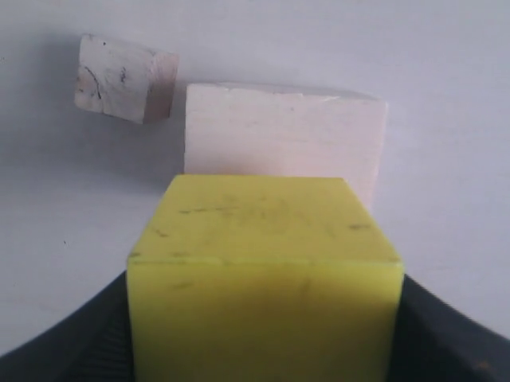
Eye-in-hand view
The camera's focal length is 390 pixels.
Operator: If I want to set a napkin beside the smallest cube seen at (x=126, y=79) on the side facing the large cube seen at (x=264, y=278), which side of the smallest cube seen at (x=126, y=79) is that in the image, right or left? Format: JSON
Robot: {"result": "right"}
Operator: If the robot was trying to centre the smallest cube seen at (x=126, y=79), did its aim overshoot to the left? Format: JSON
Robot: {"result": "no"}
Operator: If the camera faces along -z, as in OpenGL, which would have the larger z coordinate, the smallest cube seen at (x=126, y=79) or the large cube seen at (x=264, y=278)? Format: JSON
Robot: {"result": "the large cube"}
